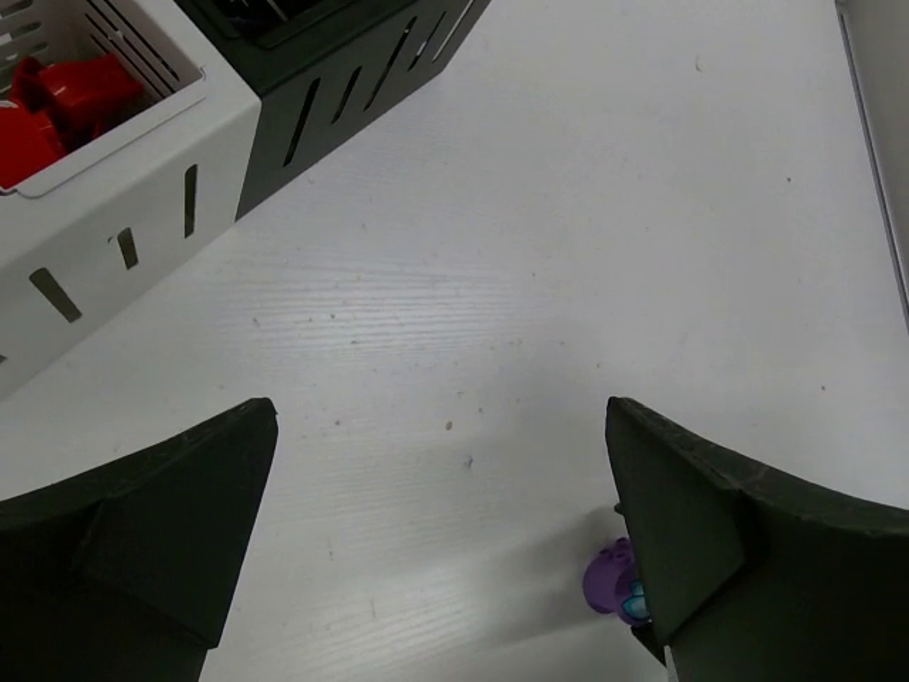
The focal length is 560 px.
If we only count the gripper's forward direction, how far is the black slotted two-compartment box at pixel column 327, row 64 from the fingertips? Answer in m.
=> 0.149 m
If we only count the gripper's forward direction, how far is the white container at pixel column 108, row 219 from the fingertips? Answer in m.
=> 0.069 m
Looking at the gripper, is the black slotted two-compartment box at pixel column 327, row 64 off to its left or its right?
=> left
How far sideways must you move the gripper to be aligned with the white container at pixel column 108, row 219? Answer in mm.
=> left: 112 mm
